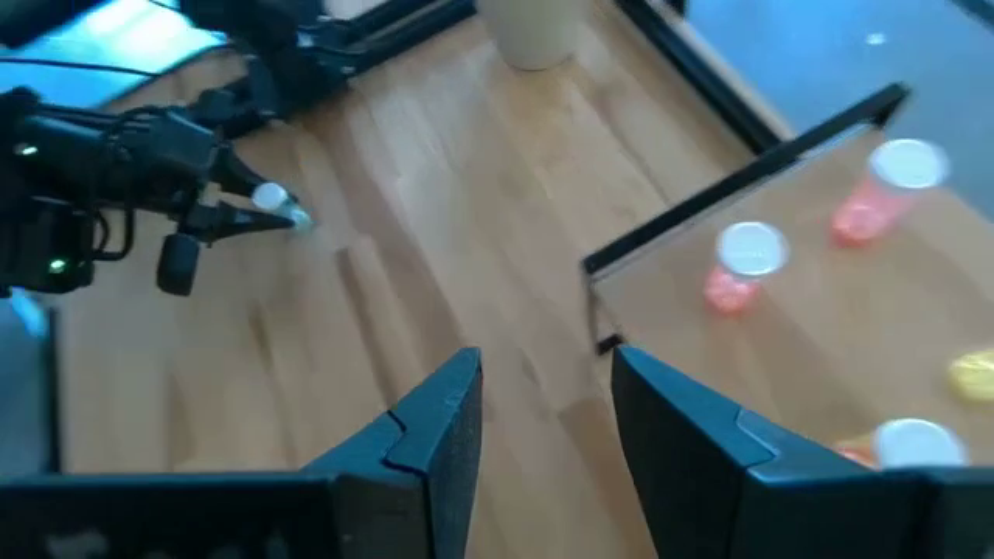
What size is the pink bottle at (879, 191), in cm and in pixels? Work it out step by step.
True size ≈ 6.4 cm
Endpoints: (832, 233), (934, 144)
Apparent size = sqrt((934 - 832)^2 + (233 - 144)^2) = 135 px
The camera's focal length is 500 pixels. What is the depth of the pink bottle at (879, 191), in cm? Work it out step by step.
Depth = focal length * true size / apparent size = 500 * 6.4 / 135 = 23.7 cm
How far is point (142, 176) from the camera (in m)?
0.381
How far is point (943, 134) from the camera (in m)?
1.163
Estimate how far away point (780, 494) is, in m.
0.053
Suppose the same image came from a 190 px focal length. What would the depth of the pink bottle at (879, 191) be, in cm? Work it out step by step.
Depth = focal length * true size / apparent size = 190 * 6.4 / 135 = 9.0 cm
